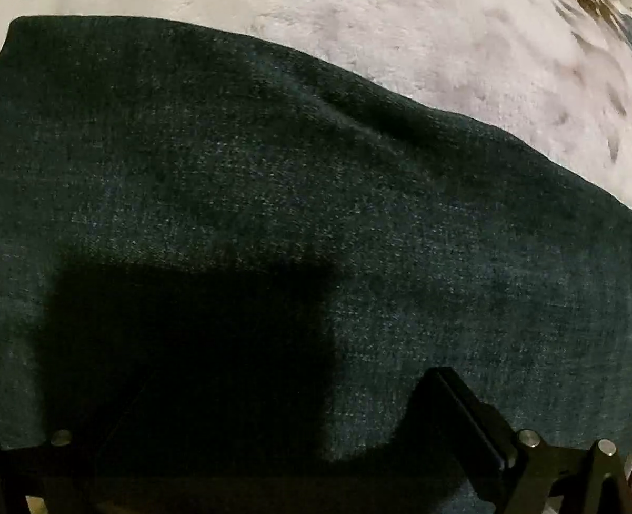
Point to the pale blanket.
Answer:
(395, 22)

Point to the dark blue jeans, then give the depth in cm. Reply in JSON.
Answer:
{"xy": [269, 211], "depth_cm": 11.7}

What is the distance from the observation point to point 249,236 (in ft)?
0.376

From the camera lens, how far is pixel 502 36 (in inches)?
8.76

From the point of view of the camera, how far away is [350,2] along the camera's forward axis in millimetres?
205

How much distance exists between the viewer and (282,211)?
11.8 centimetres

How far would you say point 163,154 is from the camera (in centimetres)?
11.2

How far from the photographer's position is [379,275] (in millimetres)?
121

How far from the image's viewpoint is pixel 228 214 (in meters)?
0.115
